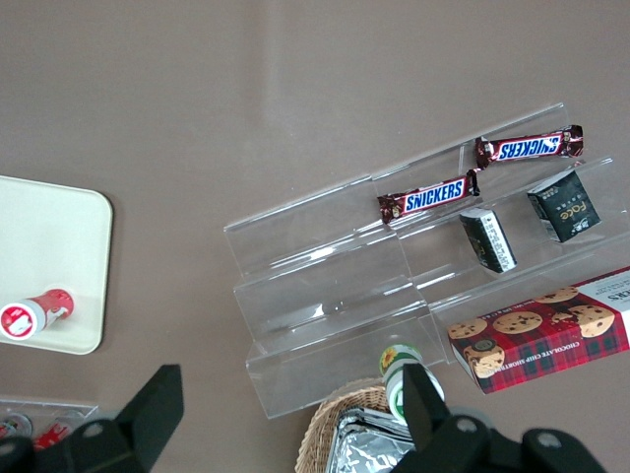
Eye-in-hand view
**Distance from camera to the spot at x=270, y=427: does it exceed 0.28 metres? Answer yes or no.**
Yes

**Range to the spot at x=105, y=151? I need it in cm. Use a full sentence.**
The spot at x=105, y=151 is at a depth of 57.4 centimetres.

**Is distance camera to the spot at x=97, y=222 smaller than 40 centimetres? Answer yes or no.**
No

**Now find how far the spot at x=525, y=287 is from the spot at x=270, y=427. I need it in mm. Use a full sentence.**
The spot at x=270, y=427 and the spot at x=525, y=287 sit about 437 millimetres from each other.

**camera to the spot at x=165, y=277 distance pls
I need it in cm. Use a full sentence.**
From the viewpoint of this photo, the spot at x=165, y=277 is 59.6 centimetres away.

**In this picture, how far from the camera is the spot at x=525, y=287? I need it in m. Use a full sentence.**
Seen from the camera, the spot at x=525, y=287 lies at a depth of 0.527 metres.

